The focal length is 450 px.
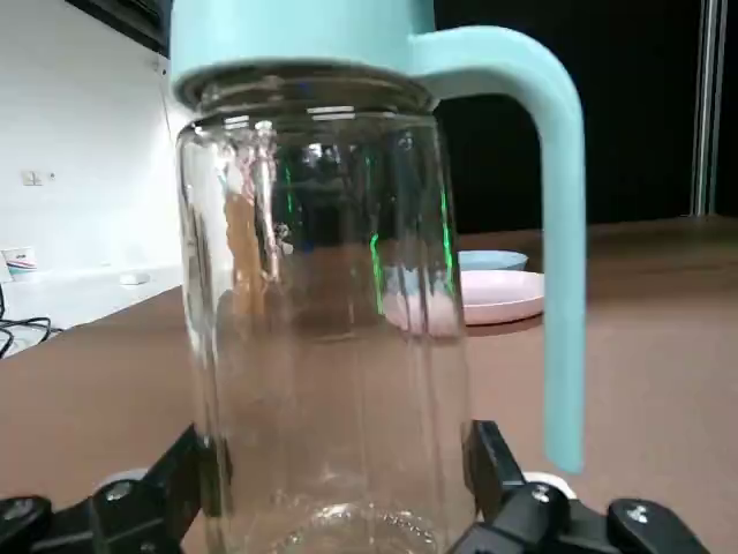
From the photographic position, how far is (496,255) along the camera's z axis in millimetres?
686

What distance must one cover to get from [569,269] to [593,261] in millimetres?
637

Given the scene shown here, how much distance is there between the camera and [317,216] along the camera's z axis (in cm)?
10.6

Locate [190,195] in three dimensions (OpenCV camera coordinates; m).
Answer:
(-0.044, -0.021, 0.109)

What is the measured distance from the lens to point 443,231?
0.398 ft

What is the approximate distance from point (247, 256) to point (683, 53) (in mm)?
1350

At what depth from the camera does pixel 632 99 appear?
3.614 feet

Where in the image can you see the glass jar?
(328, 346)

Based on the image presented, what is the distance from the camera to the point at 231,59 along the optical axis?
0.094 meters

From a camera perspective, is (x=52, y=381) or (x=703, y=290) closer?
(x=52, y=381)

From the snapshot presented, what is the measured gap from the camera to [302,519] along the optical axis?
0.114 metres

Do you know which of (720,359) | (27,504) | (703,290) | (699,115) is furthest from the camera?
(699,115)

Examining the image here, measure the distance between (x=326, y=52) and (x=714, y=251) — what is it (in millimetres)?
773

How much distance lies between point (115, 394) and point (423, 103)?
33.7cm

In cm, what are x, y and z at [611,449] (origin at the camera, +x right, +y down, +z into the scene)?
(11.5, 7.9, 21.2)

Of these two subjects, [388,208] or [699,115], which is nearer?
[388,208]

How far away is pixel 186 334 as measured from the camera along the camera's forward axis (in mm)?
489

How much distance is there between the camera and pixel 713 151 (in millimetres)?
1099
